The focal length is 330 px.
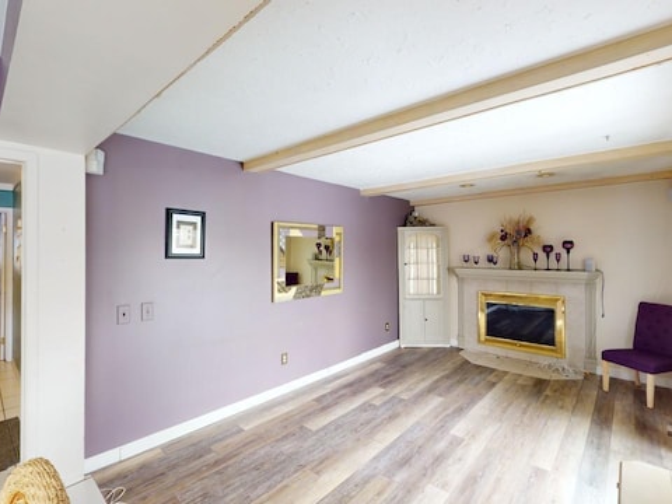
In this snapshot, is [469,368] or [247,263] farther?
[469,368]

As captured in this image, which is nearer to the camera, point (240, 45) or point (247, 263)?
point (240, 45)

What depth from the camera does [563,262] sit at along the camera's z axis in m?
4.41

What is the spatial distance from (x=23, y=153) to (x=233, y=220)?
4.91 feet

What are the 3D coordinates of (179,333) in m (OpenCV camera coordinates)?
(-1.27, 0.66, 2.55)

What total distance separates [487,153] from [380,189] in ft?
5.26

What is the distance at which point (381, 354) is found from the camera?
15.6ft

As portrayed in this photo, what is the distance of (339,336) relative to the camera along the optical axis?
4.11m

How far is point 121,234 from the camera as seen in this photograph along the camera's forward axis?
2236 mm

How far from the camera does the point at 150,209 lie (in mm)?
2391

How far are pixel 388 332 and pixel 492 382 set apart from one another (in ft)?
5.05

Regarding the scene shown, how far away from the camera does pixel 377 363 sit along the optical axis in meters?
4.41

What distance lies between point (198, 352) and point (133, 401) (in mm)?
554

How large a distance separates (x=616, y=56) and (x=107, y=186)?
2.84 m

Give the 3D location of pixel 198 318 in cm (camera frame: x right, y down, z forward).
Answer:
(-117, 56, 267)

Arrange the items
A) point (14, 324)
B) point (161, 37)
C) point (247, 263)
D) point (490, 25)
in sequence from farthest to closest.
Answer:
point (14, 324) → point (247, 263) → point (490, 25) → point (161, 37)

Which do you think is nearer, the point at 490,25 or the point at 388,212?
the point at 490,25

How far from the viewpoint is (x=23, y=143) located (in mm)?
1674

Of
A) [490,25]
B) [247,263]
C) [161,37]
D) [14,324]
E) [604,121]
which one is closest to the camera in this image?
[161,37]

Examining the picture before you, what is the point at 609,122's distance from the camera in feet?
7.49

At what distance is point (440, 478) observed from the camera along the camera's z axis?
7.27ft

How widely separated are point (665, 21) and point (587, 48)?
22cm

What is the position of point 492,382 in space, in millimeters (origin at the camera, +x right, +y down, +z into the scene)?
(1724, 1474, 3822)
